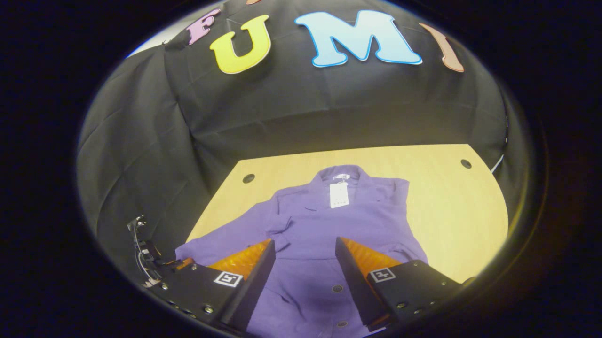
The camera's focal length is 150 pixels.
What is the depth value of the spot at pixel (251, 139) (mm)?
I'd say 637 mm.

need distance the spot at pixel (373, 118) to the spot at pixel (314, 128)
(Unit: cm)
Looks like 21.4 cm.

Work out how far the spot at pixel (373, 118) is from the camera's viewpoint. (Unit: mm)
It's 427 mm away.

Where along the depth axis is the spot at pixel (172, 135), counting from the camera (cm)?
That's 61.0 cm.

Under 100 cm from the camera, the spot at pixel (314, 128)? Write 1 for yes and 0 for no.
1

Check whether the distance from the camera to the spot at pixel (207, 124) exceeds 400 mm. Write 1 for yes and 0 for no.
1

